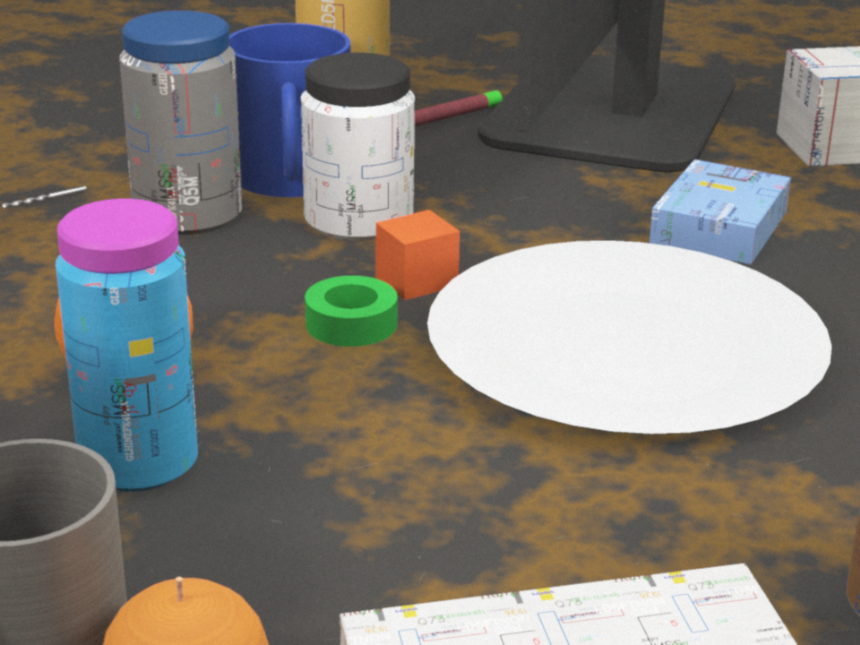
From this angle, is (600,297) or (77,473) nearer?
(77,473)

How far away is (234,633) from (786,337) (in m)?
0.43

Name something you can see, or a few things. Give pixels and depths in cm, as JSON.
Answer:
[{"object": "box", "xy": [720, 210], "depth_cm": 101.5}, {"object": "jar", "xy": [356, 143], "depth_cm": 99.2}]

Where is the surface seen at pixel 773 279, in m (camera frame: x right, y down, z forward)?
(0.211, -0.026, 0.953)

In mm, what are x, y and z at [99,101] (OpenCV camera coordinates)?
(-268, -179, 1256)

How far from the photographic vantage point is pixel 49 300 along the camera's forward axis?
37.40 inches

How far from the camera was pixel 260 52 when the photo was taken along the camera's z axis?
44.24 inches

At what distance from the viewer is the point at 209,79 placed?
0.99 m

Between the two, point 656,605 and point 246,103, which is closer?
point 656,605

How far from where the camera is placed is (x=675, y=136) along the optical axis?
117.9 centimetres

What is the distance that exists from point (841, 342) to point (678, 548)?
240 mm

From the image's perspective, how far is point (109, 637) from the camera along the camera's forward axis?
601mm

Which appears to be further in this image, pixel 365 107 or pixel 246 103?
pixel 246 103

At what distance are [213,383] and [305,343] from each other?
68 millimetres

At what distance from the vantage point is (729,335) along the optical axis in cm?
91.4

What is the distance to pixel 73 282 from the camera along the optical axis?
0.72 metres

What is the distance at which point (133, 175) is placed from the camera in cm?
102.8
